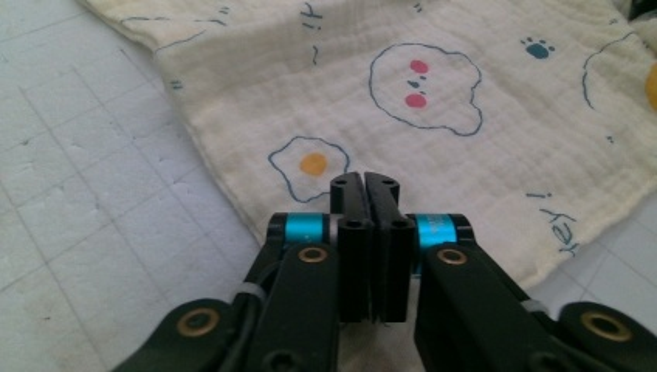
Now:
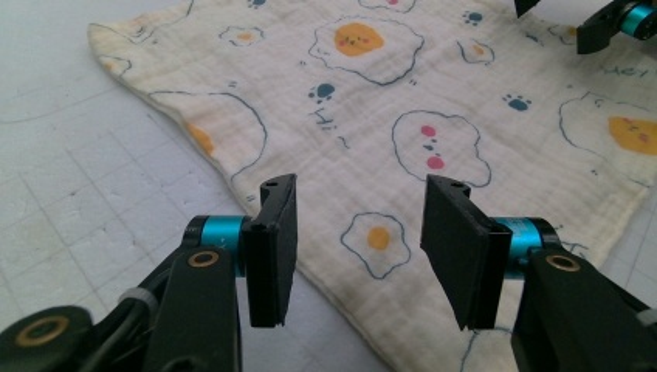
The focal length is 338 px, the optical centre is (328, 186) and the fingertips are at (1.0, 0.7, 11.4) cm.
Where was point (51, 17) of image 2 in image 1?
out of view
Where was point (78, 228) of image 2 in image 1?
[30, 185]
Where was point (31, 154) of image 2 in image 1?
out of view
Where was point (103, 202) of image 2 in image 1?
[61, 154]
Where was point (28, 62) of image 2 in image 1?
out of view
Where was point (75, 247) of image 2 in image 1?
[25, 208]
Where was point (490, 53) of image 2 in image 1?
out of view
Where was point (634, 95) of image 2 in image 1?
out of view
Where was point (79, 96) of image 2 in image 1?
[38, 23]
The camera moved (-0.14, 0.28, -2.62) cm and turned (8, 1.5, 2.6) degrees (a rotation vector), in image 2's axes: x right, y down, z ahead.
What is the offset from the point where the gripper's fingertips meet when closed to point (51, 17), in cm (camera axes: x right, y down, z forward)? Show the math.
In image 1: out of view, so can't triangulate
Depth ≈ 22.2 cm
Right of the camera ≈ -18.4 cm
Down from the camera ≈ -11.2 cm
Offset = (right, down, depth) - fingertips = (-18.4, -11.2, 22.2) - (1.0, 0.7, 11.4) = (-19.4, -11.9, 10.8) cm
Between the fingers? no
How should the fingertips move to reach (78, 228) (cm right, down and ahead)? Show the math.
In image 1: (30, 185)
Lens distortion: small
Corrected for the turn = (30, 185) rotated by (-8, -1.5, -2.6) degrees = (11, 247)
Shift in x = 11 - 78 = -67 px
Pixels from centre = 11 - 328 = -317 px
Depth = (focal length · move right - pixels from centre · move ahead) / shift = (338 · (-0.14) - (-317) · (-2.62)) / (-67) = (-47.32 - 830.54) / (-67) = -877.86 / (-67) = 13.1 cm
Right of the camera = (x - centre x) · depth / focal length = (78 - 328) · 13.1 / 338 = -9.7 cm
Down from the camera = (y - centre y) · depth / focal length = (228 - 186) · 13.1 / 338 = 1.6 cm
Offset = (right, down, depth) - fingertips = (-9.7, 1.6, 13.1) - (1.0, 0.7, 11.4) = (-10.7, 0.9, 1.7) cm
Between the fingers? no
